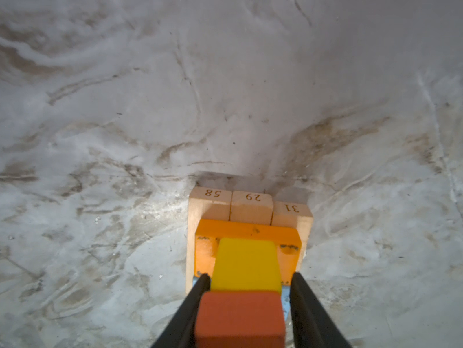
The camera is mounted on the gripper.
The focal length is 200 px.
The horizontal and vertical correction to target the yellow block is 0.1 centimeters to the left and 1.5 centimeters up.
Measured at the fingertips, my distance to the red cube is 3.0 centimeters.
